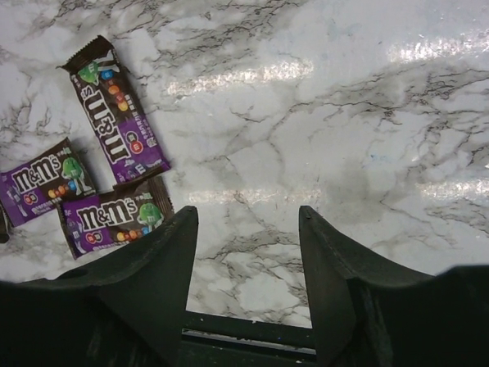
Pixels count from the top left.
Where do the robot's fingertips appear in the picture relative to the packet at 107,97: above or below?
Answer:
In the picture, the robot's fingertips are below the packet at 107,97.
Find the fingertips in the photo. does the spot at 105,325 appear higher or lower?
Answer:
The spot at 105,325 is lower in the photo.
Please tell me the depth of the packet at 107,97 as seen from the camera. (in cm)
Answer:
27.8 centimetres from the camera.
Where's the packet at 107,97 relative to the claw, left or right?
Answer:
I'm going with left.
